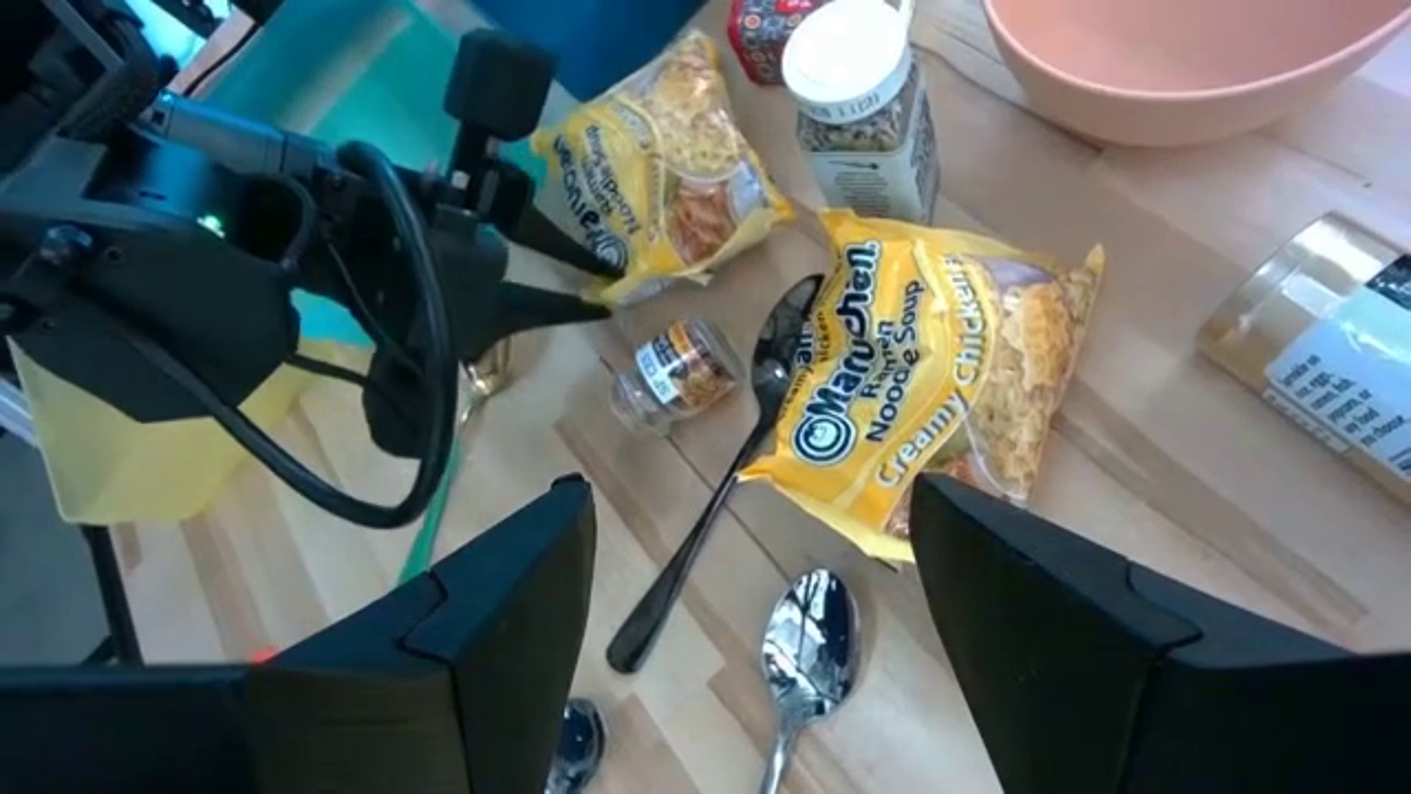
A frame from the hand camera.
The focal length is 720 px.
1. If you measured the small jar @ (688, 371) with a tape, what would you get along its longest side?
6.1 cm
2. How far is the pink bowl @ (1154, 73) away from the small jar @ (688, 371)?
23.8 cm
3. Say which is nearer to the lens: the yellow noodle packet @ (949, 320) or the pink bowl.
the yellow noodle packet
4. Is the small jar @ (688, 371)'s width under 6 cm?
yep
